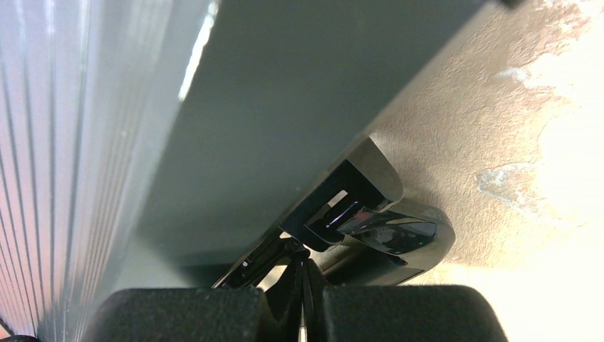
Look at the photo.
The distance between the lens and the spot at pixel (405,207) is 10 centimetres.
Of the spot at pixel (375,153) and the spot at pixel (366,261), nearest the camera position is the spot at pixel (375,153).
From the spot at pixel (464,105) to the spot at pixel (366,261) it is 7 centimetres.
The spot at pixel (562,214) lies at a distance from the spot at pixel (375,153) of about 7 centimetres.
